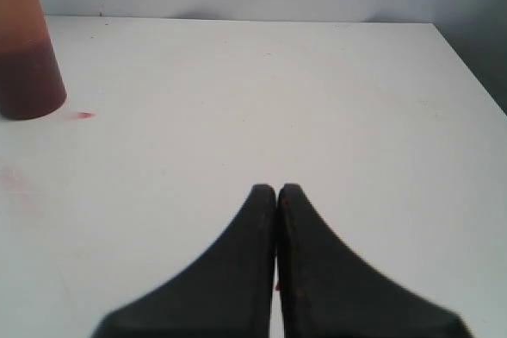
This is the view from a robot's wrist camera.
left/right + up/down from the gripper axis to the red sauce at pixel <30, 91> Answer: left: 9.7 in, down: 2.2 in
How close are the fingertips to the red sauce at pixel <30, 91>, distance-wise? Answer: 16.3 in
